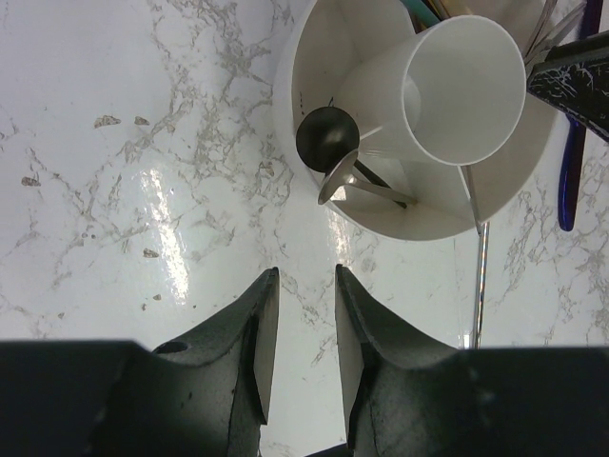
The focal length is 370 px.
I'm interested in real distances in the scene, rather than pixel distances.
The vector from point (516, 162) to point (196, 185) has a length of 20 centimeters.
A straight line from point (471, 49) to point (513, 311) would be 27 centimeters long.
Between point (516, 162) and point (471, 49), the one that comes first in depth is point (471, 49).
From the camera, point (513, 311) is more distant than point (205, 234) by 8 centimeters.
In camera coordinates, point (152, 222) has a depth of 26 centimeters.
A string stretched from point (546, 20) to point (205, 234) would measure 24 centimeters.
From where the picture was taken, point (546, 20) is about 19 centimeters away.
